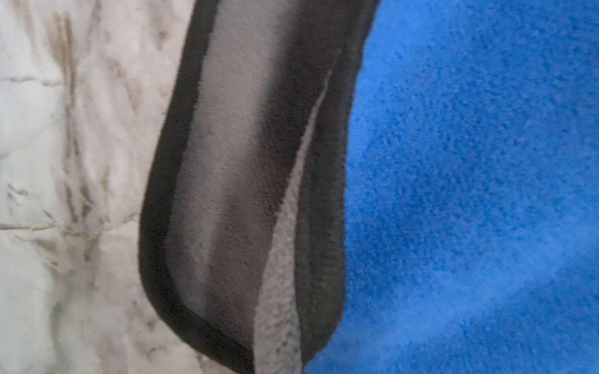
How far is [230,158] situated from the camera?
0.13m

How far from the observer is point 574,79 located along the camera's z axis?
0.335 ft

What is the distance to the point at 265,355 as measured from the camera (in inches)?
3.25

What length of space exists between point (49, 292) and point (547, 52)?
0.20 m

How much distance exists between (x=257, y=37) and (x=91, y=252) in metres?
0.11

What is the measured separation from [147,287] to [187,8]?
0.10 metres

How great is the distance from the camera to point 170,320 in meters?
0.14

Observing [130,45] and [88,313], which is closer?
[130,45]

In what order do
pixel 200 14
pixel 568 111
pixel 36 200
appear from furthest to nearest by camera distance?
pixel 36 200, pixel 200 14, pixel 568 111

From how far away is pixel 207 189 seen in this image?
0.448 feet

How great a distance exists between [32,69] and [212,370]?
0.449 feet

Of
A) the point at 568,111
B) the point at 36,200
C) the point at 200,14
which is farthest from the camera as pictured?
the point at 36,200

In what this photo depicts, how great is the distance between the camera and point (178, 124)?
133 millimetres

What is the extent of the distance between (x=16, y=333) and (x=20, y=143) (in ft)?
0.28

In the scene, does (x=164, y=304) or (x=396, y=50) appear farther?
(x=164, y=304)

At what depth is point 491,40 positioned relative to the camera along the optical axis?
0.10m

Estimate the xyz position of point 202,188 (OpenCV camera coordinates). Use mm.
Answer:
(-38, 1, 137)

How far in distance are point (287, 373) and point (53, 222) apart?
0.418 feet

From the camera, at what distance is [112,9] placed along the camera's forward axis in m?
0.13

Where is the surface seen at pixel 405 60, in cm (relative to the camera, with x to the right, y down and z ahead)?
(3.2, -3.6, 11.2)

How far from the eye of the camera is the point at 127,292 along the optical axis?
14.9 centimetres

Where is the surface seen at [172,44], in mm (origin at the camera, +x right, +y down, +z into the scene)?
(-47, -49, 130)
